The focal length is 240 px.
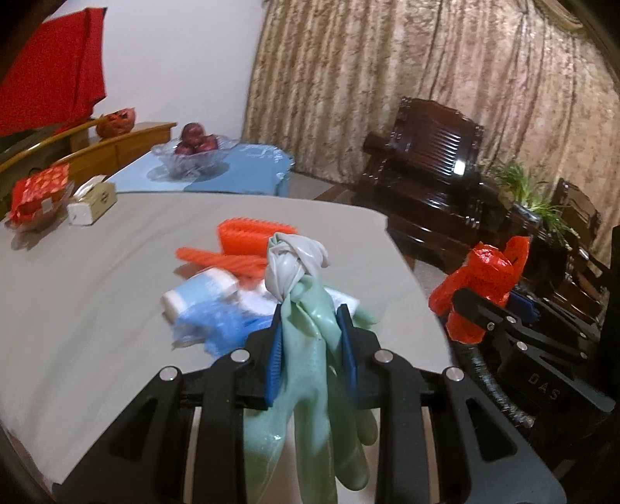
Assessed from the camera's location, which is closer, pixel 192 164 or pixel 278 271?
pixel 278 271

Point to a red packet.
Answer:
(39,190)

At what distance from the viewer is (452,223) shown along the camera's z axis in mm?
1180

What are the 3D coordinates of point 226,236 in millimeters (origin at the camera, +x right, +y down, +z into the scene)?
(-112, -24, 300)

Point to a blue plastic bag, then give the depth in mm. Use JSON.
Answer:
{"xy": [217, 322], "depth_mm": 207}

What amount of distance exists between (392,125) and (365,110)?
0.958ft

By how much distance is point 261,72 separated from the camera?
1.92m

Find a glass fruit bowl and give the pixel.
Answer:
[194, 151]

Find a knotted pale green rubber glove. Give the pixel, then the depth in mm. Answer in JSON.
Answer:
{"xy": [306, 349], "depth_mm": 94}

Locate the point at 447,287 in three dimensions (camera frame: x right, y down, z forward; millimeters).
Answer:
(101, 25, 157)

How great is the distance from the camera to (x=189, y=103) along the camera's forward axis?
1508 mm

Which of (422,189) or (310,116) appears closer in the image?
(422,189)

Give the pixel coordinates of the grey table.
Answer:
(97,310)

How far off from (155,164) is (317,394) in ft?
2.89

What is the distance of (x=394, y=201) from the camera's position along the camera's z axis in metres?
1.28

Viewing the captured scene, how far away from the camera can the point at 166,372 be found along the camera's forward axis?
0.199ft

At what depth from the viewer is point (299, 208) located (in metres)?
0.52

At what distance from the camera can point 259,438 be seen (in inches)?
2.45

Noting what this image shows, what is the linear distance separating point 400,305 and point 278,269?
0.867ft

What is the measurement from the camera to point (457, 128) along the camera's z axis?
140.4 cm

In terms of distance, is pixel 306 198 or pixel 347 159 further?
pixel 347 159

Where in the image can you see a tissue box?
(93, 202)

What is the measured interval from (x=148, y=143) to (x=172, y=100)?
66.4 cm
